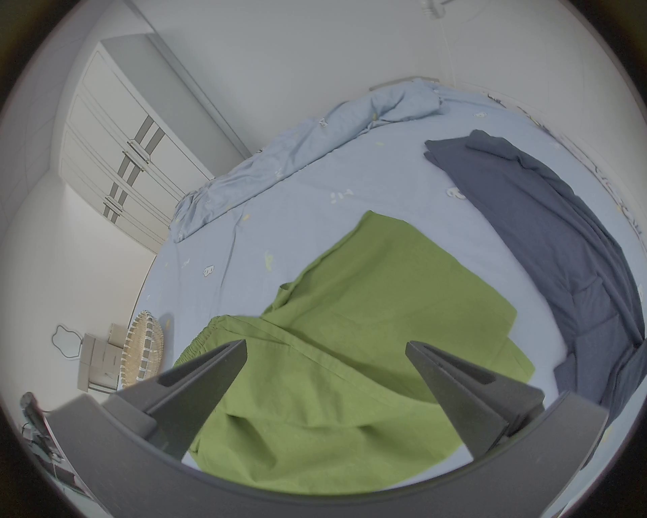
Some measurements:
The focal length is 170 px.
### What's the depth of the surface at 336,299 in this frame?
Approximately 0.231 metres

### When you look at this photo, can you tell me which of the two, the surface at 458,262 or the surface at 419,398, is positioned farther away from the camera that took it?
The surface at 458,262

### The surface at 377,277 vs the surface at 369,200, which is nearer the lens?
The surface at 377,277

